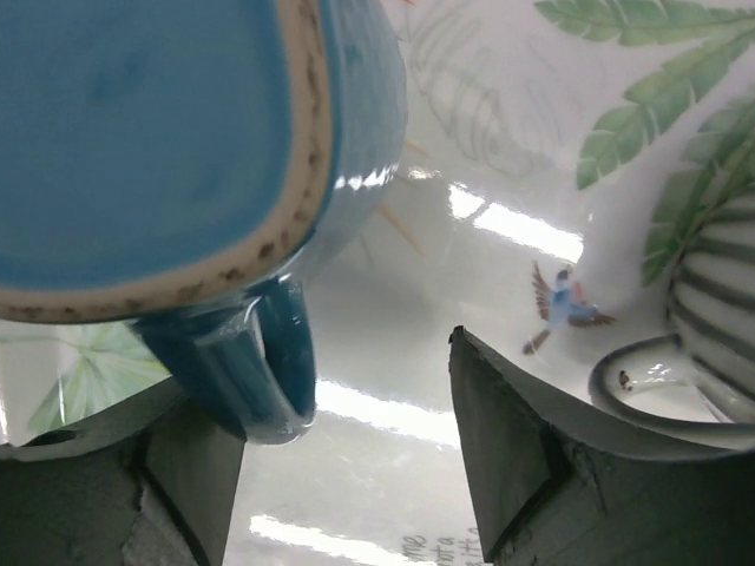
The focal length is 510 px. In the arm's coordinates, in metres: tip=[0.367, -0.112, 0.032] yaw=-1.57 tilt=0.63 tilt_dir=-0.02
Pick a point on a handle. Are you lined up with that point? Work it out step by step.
Handle: pixel (250, 382)
Where the gripper would land, going straight down: (351, 323)
Error right in the image ≈ -0.014 m
Error up in the image ≈ 0.023 m (measured parallel to the ground, though from here the point appears below the landing spot)
Image right, in the arm's axes = (cos(yaw), sin(yaw)) = (cos(-1.57), sin(-1.57)) = (0.001, -1.000)
Image up, in the arm's axes = (-sin(yaw), cos(yaw)) = (1.000, 0.001)
Move = error right · image right + error up · image up = -0.014 · (0.001, -1.000) + 0.023 · (1.000, 0.001) = (0.023, 0.014) m
New position = tip + move = (0.367, -0.112) + (0.023, 0.014) = (0.390, -0.098) m
Distance to move = √(0.023² + 0.014²) = 0.027 m
Lined up (within 0.02 m)? 0.027 ≥ 0.02, so no
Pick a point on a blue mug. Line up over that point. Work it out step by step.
Blue mug: pixel (129, 152)
Where the gripper would land, going straight down: (351, 323)
Error right in the image ≈ -0.023 m
Error up in the image ≈ 0.055 m
Image right, in the arm's axes = (cos(yaw), sin(yaw)) = (cos(-1.57), sin(-1.57)) = (0.001, -1.000)
Image up, in the arm's axes = (-sin(yaw), cos(yaw)) = (1.000, 0.001)
Move = error right · image right + error up · image up = -0.023 · (0.001, -1.000) + 0.055 · (1.000, 0.001) = (0.055, 0.023) m
New position = tip + move = (0.367, -0.112) + (0.055, 0.023) = (0.422, -0.089) m
Distance to move = √(0.055² + 0.023²) = 0.060 m
Lined up before the move (within 0.02 m)? 0.060 ≥ 0.02, so no
